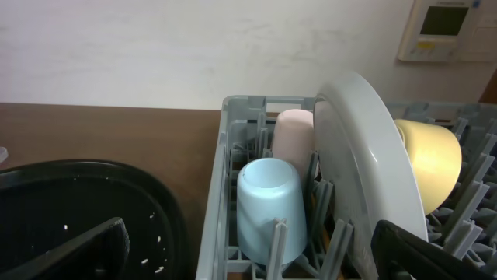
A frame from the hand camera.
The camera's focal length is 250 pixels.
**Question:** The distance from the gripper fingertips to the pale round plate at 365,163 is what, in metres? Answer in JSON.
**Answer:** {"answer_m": 0.086}

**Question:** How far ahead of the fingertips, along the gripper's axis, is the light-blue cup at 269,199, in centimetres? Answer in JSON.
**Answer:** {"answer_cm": 9.7}

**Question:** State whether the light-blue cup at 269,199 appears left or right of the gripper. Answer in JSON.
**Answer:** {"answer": "right"}

